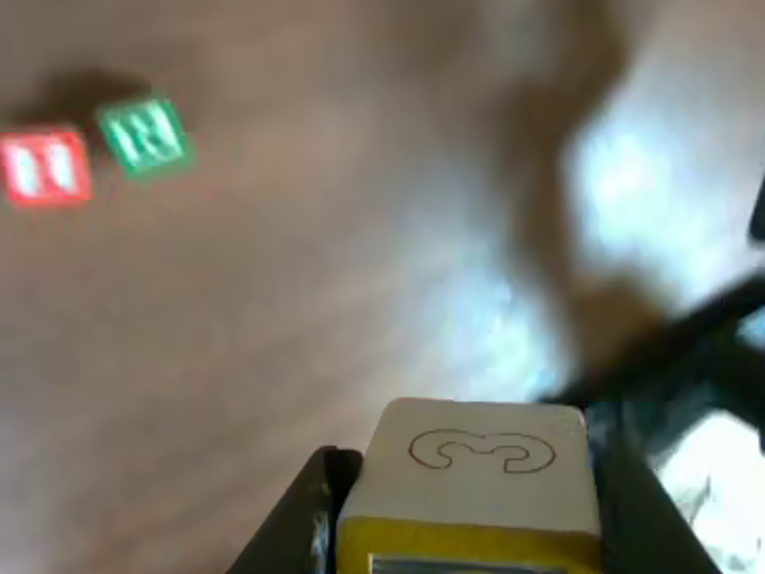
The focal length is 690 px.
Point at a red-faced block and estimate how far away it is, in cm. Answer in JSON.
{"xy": [45, 165], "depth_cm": 29.0}
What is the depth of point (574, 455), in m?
0.09
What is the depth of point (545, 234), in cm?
45.8
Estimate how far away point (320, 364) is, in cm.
40.8
